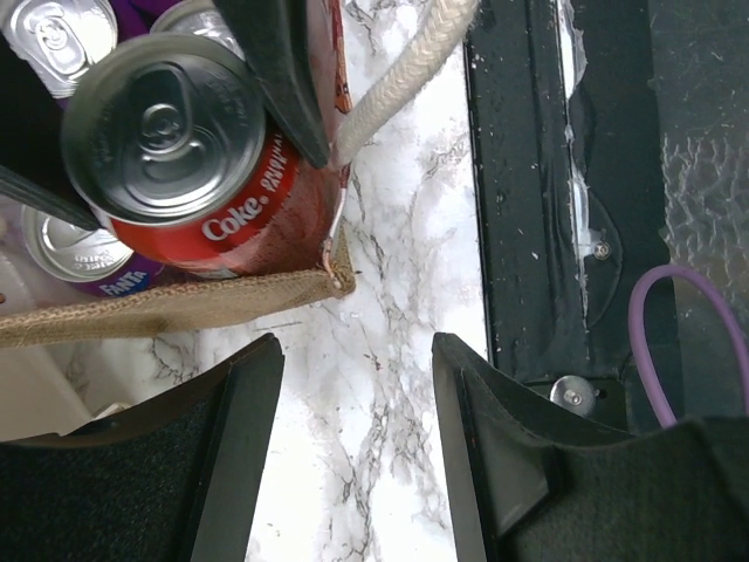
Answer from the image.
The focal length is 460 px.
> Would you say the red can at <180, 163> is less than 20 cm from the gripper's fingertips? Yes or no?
yes
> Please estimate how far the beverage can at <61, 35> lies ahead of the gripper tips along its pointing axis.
12.2 cm
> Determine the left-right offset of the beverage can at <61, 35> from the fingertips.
12.4 cm left
